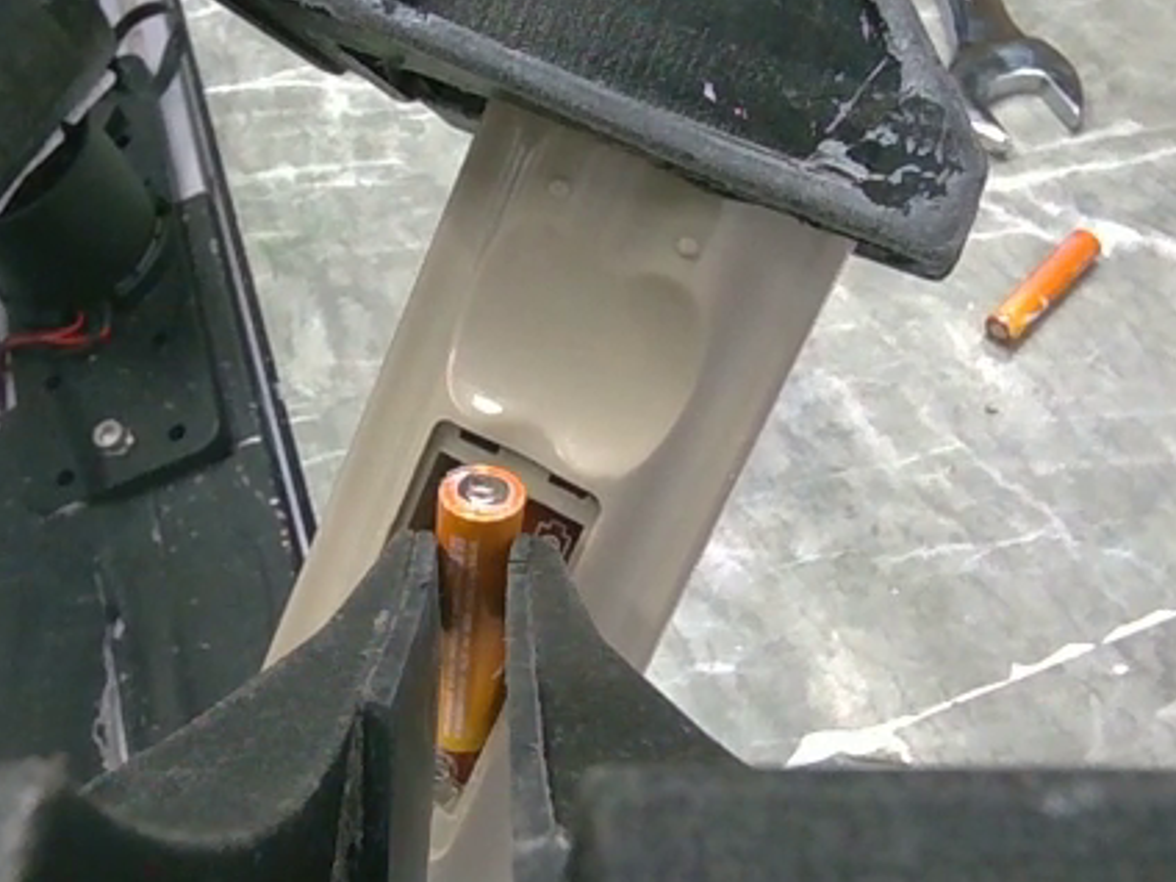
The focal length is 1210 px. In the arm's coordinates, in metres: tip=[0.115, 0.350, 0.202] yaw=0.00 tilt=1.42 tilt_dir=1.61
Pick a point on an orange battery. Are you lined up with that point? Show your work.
Orange battery: at (1074, 256)
Spot straight below the gripper: (474, 561)
Offset right in the image ≈ 0.136 m
Offset up in the image ≈ 0.166 m
Image right, in the arm's axes = (cos(yaw), sin(yaw)) = (cos(0.00), sin(0.00)) = (1.000, 0.000)
Image up, in the arm's axes = (-sin(yaw), cos(yaw)) = (0.000, 1.000)
Move = offset right × image right + offset up × image up = 0.136 × (1.000, 0.000) + 0.166 × (0.000, 1.000) = (0.136, 0.166) m
New position = tip + move = (0.115, 0.350) + (0.136, 0.166) = (0.251, 0.516) m
Length of the move = √(0.136² + 0.166²) = 0.215 m
Lined up (within 0.02 m)? 0.215 ≥ 0.02, so no
